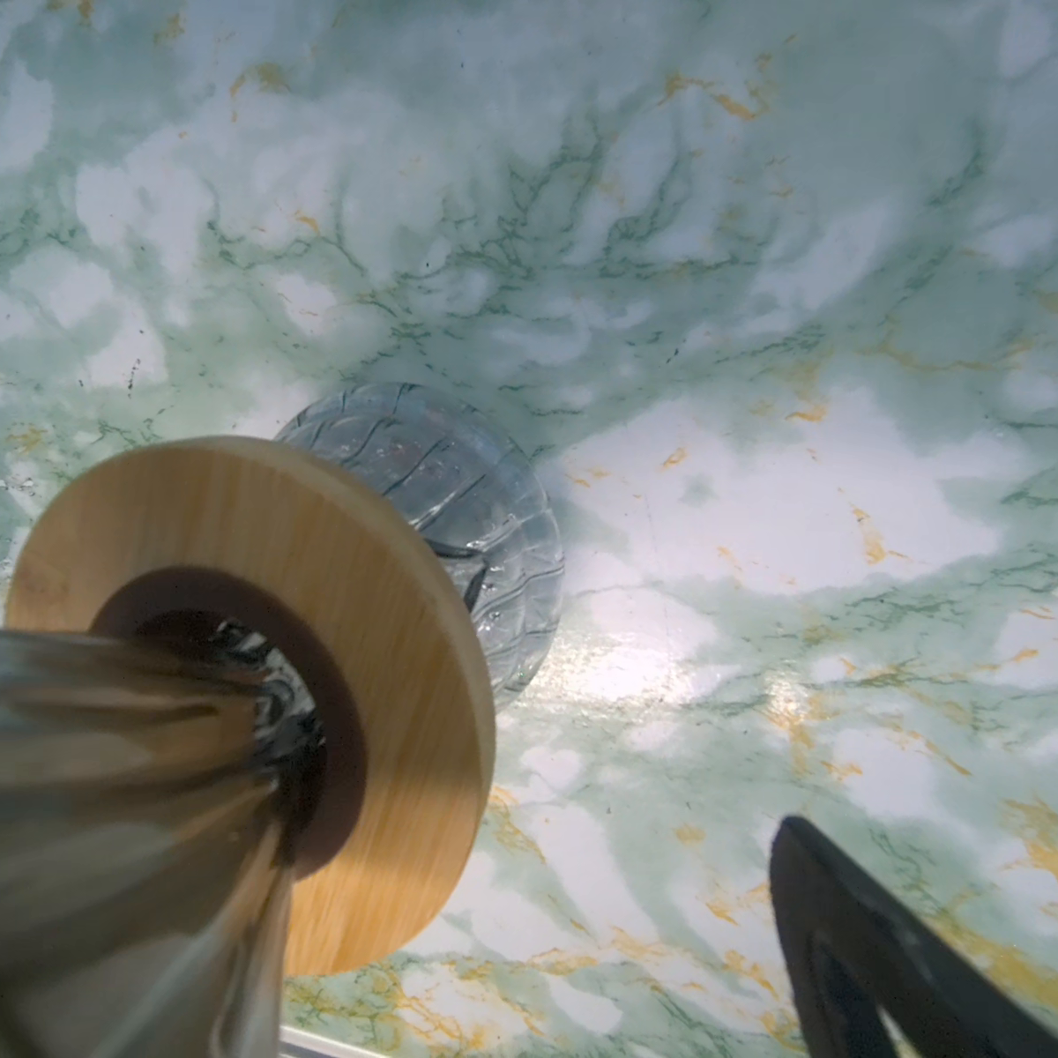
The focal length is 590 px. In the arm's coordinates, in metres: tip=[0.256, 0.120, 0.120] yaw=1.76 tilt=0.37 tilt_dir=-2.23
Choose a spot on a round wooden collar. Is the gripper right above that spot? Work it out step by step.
Round wooden collar: pixel (229, 516)
Spot straight below the gripper: (487, 831)
Gap right in the image: about -0.045 m
Gap up in the image: about 0.048 m
Image right, in the arm's axes = (cos(yaw), sin(yaw)) = (cos(1.76), sin(1.76)) = (-0.188, 0.982)
Image up, in the arm's axes = (-sin(yaw), cos(yaw)) = (-0.982, -0.188)
Move = gap right * image right + gap up * image up = -0.045 * (-0.188, 0.982) + 0.048 * (-0.982, -0.188) = (-0.039, -0.053) m
Target = tip + move = (0.256, 0.120) + (-0.039, -0.053) = (0.217, 0.067) m
Distance to move = sqrt((-0.039)^2 + (-0.053)^2) = 0.066 m
Lined up (within 0.02 m)? 0.066 >= 0.02, so no
